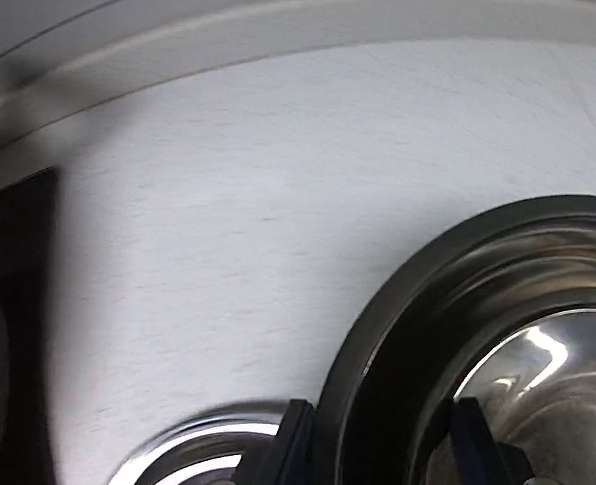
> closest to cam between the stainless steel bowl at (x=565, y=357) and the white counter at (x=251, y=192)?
the stainless steel bowl
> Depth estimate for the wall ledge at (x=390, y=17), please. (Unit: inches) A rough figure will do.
~13in
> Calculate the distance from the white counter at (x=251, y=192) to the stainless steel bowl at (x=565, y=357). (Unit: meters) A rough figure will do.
~0.21m
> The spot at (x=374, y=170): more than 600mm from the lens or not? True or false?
false
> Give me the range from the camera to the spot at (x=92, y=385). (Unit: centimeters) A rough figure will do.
~24cm
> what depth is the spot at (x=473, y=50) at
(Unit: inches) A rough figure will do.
~13in
